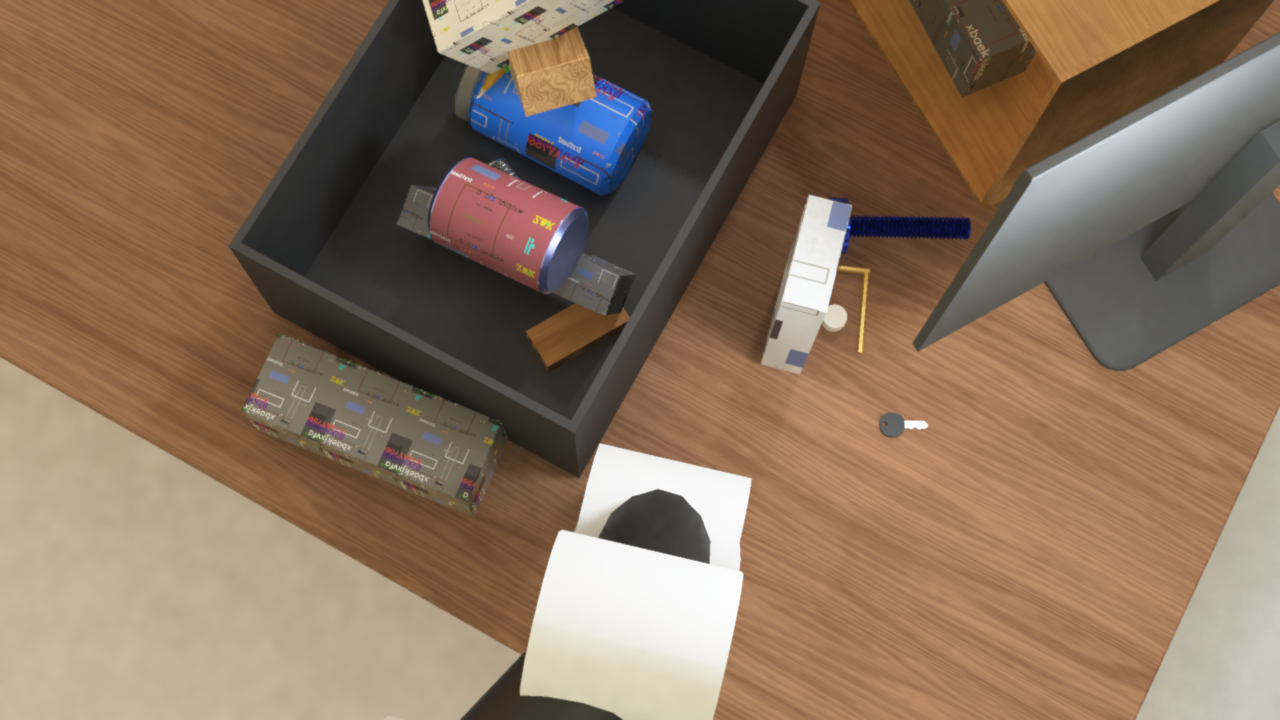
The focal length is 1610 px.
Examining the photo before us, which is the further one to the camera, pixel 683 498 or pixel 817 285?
pixel 817 285

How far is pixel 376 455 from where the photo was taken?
1.277 meters

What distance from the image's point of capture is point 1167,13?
3.886ft

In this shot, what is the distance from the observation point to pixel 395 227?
140.1 cm

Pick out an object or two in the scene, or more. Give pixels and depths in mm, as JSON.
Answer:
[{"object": "box", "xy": [806, 283], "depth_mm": 1208}, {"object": "key", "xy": [898, 425], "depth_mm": 1360}]

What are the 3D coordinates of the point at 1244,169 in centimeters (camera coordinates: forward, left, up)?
(118.0, -44.3, 14.0)

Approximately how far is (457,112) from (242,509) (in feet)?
2.634

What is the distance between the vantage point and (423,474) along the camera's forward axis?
50.13 inches

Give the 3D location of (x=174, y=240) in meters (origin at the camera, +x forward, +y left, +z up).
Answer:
(1.398, 0.404, 0.104)

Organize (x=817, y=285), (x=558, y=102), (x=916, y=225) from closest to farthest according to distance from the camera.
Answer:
(x=817, y=285)
(x=558, y=102)
(x=916, y=225)

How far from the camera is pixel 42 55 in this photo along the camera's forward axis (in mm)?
1442

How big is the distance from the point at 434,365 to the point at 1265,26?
0.827 metres

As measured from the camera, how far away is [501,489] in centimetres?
134.3

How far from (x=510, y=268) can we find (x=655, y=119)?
0.255 metres

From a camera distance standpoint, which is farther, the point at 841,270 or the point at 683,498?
the point at 841,270

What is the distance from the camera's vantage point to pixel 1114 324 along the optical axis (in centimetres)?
138.0

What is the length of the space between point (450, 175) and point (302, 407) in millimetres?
221

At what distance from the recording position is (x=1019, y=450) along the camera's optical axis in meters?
1.360
